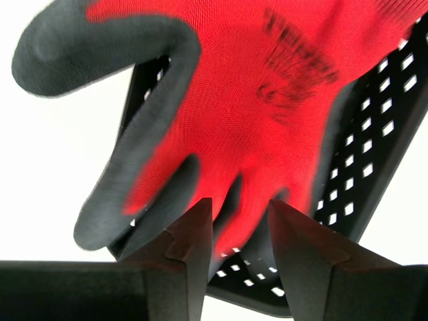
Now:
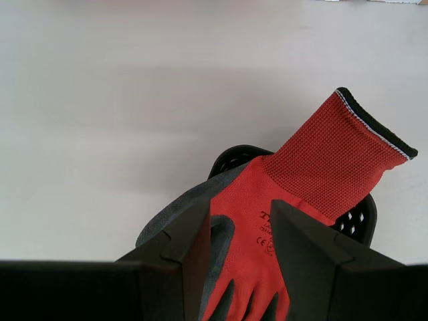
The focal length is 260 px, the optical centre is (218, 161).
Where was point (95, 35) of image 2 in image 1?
out of view
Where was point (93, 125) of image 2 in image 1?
out of view
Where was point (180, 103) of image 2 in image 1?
out of view
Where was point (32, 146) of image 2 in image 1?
out of view
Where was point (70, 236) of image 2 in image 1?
out of view
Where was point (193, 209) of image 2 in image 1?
on the gripper
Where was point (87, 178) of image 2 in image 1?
out of view
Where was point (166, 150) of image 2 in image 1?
out of view
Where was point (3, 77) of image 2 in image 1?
out of view
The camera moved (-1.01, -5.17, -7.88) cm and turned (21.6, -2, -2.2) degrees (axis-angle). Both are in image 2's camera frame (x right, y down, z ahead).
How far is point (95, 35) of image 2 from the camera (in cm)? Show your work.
In image 1: out of view, so can't triangulate
Depth by eye ~ 31.5 cm
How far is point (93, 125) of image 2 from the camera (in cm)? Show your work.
In image 1: out of view, so can't triangulate
Depth by eye ~ 29.8 cm
